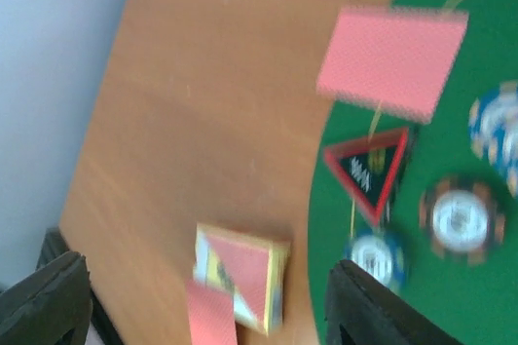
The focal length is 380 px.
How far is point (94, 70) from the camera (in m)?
0.62
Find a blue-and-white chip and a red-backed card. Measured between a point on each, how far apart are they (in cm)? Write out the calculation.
Blue-and-white chip: pixel (376, 250), depth: about 23.5 cm
Red-backed card: pixel (391, 56), depth: about 25.5 cm
Gap in the image plane: about 12.7 cm
Depth gap = 25.5 - 23.5 = 2.0 cm
Straight-line distance = sqrt(gap in the image plane^2 + depth gap^2) = sqrt(12.7^2 + 2.0^2) = 12.9 cm
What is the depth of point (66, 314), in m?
0.08
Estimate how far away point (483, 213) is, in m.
0.20
